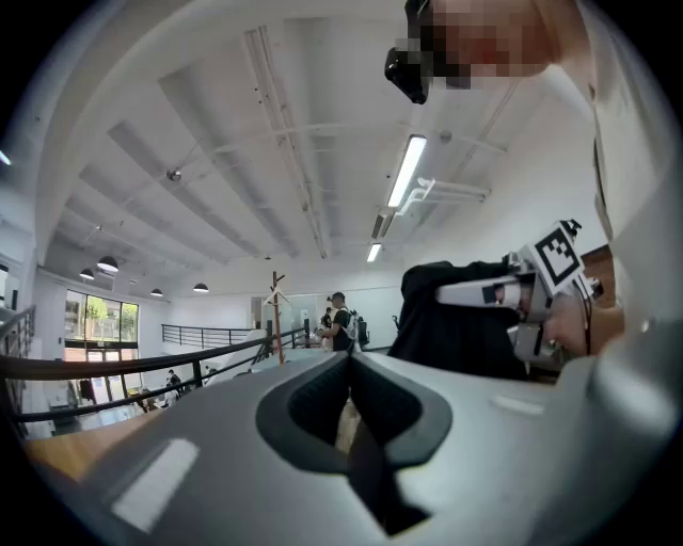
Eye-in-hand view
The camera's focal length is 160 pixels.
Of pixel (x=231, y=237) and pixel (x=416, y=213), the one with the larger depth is pixel (x=231, y=237).
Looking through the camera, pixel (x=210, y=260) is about 5.1 m away.
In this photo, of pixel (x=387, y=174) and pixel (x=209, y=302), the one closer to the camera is pixel (x=387, y=174).
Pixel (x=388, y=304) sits 5.4 m from the camera.
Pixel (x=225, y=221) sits 3.4 m from the camera.
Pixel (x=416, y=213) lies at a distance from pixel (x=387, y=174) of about 0.8 m.
